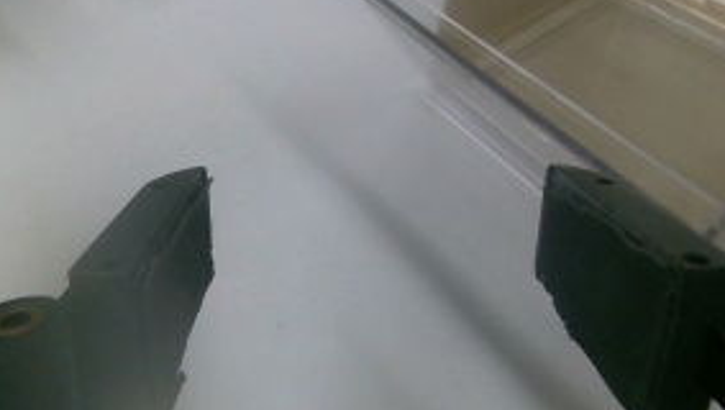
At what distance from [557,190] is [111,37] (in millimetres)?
268

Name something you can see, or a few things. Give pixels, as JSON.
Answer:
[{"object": "clear box", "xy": [685, 29]}]

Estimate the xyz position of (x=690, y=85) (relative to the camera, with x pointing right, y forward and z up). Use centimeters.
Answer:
(13.7, 23.8, 5.0)

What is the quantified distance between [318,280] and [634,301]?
0.13m

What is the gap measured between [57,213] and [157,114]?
0.204 feet

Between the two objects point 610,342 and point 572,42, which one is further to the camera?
point 572,42

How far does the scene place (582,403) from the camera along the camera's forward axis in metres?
0.17

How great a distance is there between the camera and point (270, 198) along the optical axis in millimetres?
220

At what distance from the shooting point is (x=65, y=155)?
23.8 centimetres

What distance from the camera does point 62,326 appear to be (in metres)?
0.06

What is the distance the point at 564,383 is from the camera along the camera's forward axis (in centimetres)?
17.5

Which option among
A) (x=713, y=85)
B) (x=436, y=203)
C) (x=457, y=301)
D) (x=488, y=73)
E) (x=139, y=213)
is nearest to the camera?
(x=139, y=213)

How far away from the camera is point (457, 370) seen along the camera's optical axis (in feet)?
0.59

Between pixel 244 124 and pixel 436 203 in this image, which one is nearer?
pixel 436 203

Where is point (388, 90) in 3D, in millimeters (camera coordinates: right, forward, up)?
(11, 250, 52)

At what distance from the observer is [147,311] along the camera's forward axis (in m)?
0.07

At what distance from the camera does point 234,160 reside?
9.13 inches

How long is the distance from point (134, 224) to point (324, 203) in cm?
13.9
